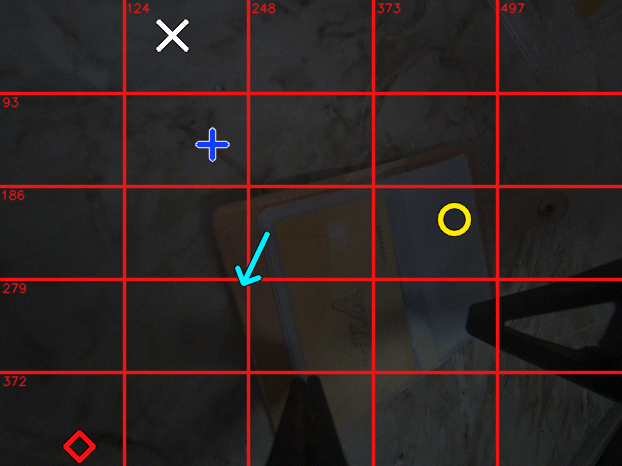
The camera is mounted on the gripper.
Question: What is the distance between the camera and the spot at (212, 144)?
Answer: 9.4 centimetres.

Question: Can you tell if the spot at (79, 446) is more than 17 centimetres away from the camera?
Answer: No.

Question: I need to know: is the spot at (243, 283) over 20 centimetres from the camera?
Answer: No.

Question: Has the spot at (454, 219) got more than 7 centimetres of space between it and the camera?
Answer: Yes.

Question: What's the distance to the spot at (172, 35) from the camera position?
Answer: 8.9 centimetres.

